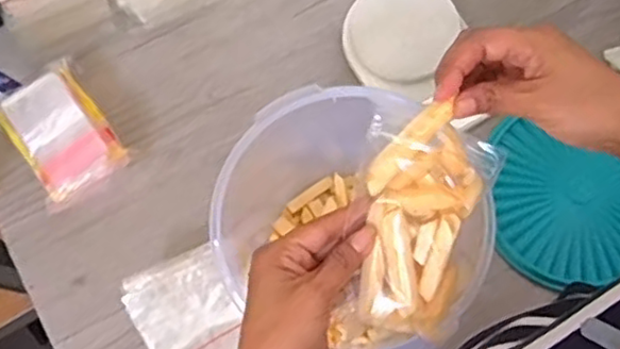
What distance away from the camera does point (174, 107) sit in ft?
2.482

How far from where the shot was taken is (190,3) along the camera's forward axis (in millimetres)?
756

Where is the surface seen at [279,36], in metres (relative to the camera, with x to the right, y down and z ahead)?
(-0.032, -0.152, 0.769)

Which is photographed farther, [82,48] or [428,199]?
[82,48]

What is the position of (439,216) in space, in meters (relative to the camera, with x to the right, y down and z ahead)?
(0.085, 0.028, 0.437)

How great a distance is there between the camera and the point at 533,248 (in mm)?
674

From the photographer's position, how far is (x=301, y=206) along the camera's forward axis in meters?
0.693

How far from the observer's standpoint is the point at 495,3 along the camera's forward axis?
755 millimetres

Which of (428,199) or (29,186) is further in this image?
(29,186)

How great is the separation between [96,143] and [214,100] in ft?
0.434

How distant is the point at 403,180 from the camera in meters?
0.444

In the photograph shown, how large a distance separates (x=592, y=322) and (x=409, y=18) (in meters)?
0.485

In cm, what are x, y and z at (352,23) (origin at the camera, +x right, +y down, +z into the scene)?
(4.7, -15.9, 73.1)

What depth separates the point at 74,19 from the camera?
748mm

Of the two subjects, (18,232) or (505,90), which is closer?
(505,90)

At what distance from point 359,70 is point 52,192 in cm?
33.0

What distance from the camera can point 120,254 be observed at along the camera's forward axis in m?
0.713

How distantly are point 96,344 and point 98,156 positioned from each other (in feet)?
0.604

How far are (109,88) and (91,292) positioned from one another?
218 millimetres

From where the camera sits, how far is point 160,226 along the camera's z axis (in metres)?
0.727

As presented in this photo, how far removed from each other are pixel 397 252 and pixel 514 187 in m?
0.292
